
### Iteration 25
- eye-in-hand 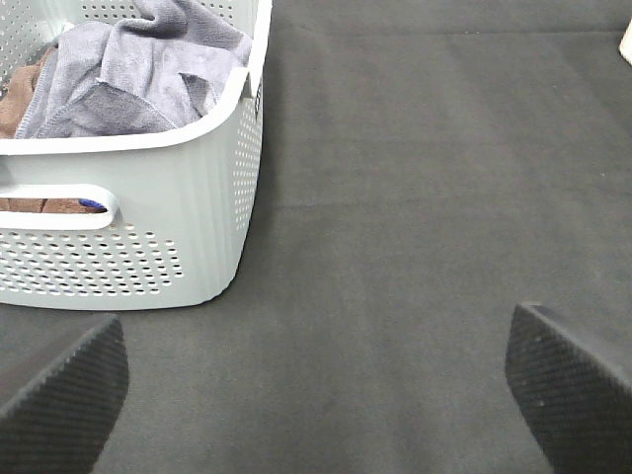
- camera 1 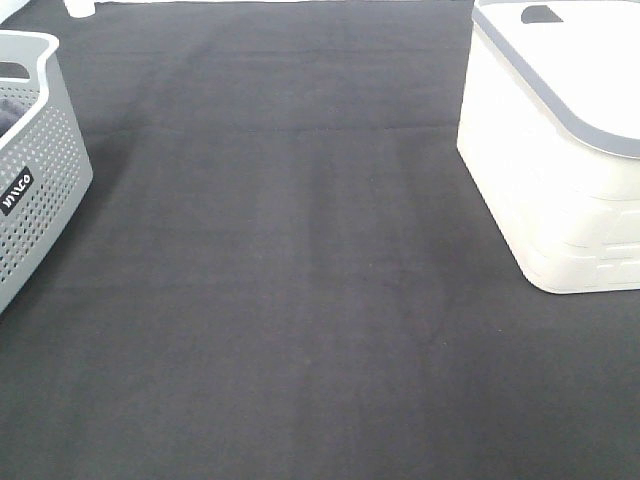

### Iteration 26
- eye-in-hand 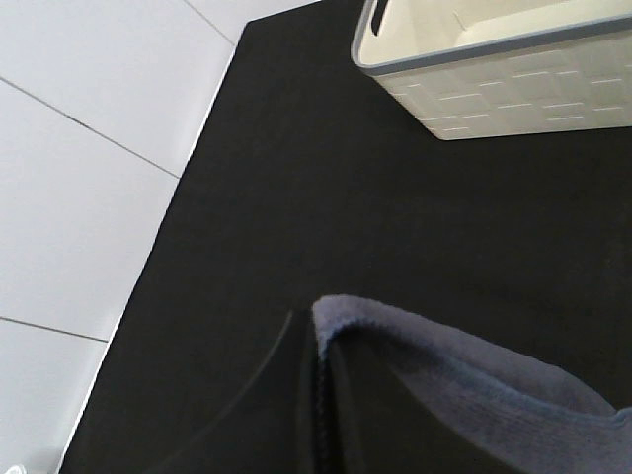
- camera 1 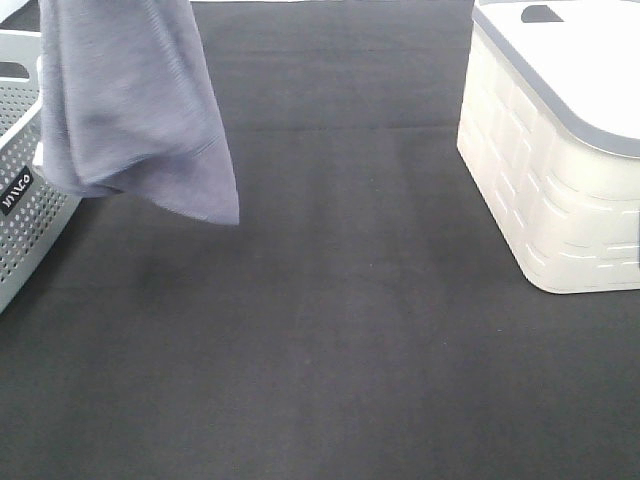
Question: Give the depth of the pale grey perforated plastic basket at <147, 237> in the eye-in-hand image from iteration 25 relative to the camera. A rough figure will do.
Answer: about 311 mm


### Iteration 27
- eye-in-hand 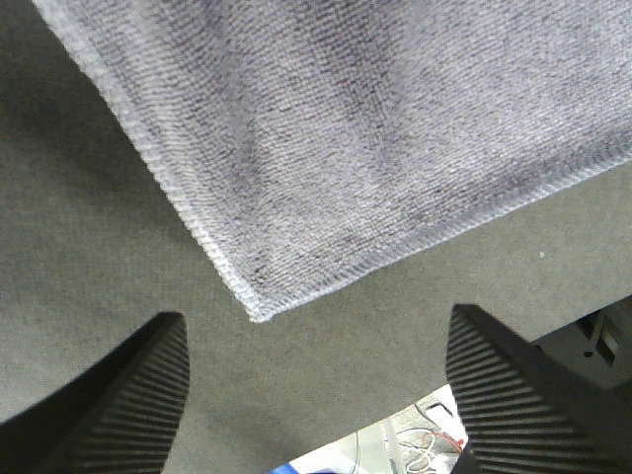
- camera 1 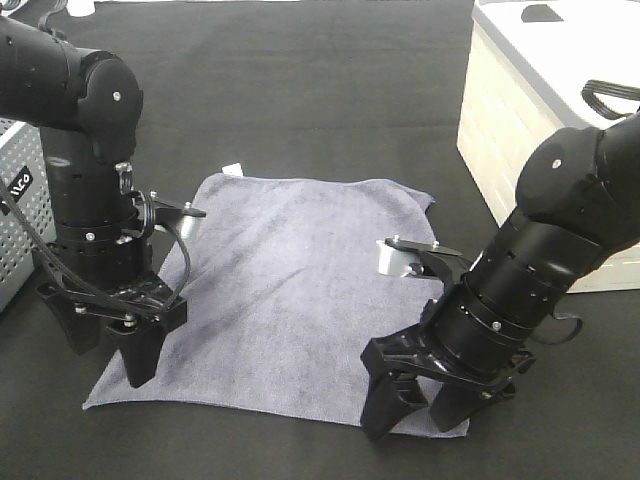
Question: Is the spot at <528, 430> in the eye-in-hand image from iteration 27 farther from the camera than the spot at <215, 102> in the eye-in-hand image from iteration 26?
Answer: no

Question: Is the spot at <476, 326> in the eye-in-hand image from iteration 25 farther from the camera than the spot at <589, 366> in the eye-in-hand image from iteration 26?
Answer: no

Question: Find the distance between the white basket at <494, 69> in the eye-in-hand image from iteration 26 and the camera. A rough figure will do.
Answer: about 537 mm

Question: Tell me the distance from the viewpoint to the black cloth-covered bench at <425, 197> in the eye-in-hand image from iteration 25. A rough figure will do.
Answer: about 491 mm

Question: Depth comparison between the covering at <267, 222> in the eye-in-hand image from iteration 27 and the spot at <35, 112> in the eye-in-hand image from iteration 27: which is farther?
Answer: the covering at <267, 222> in the eye-in-hand image from iteration 27

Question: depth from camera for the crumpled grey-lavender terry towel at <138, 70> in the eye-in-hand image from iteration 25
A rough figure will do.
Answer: about 486 mm

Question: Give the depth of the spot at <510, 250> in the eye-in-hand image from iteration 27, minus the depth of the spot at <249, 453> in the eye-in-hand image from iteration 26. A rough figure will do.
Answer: 108 mm

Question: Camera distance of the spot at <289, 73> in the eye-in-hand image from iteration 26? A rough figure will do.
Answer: about 1031 mm

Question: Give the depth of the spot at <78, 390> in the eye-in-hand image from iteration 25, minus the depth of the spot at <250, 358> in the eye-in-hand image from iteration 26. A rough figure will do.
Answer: -702 mm

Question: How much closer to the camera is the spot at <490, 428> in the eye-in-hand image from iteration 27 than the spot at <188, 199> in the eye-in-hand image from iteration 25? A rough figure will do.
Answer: 193 mm

